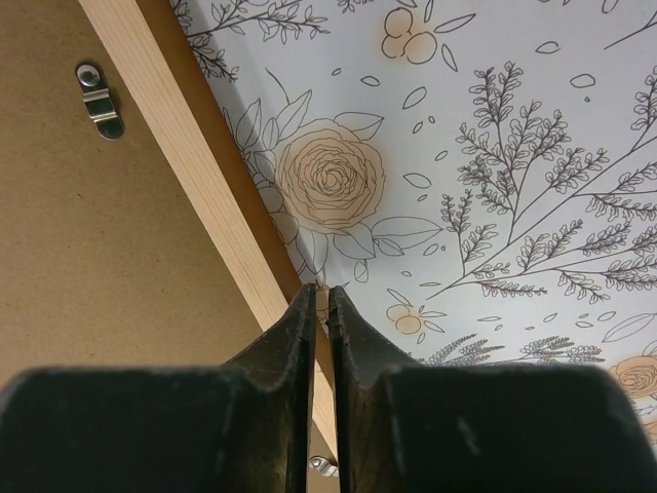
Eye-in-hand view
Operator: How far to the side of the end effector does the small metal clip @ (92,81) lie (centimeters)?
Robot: left 7.0 cm
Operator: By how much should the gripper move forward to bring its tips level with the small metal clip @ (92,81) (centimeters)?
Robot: about 3.8 cm
